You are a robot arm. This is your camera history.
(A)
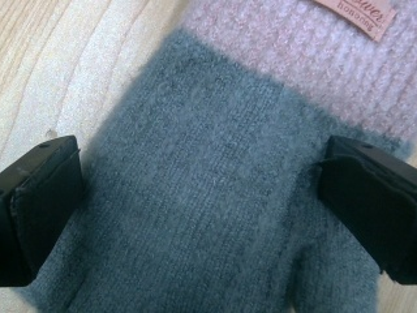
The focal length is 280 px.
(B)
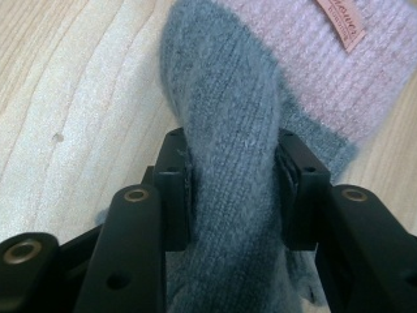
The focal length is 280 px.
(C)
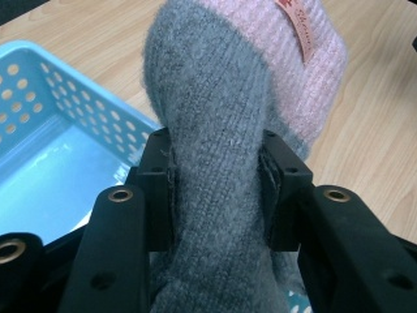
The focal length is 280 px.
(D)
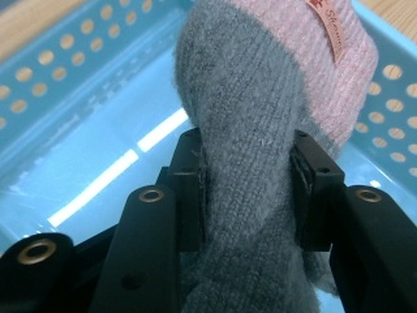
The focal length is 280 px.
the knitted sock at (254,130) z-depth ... 8.6 centimeters
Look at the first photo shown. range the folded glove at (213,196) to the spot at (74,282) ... 5.3 centimeters
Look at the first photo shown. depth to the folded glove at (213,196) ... 8.8 centimeters
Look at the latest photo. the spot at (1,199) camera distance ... 18.2 centimeters
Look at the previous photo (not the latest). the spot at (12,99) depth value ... 23.0 centimeters
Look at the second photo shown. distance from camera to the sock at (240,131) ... 8.5 centimeters
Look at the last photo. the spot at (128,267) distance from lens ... 5.3 centimeters
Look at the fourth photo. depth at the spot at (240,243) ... 8.3 centimeters
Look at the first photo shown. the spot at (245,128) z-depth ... 8.8 centimeters
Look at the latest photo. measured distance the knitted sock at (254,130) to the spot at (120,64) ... 15.8 centimeters
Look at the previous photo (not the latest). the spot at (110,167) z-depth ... 26.4 centimeters
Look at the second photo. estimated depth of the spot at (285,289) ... 9.0 centimeters
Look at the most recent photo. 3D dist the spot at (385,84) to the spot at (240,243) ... 12.5 centimeters
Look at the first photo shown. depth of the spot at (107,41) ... 11.2 centimeters
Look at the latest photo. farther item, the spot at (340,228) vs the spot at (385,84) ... the spot at (385,84)
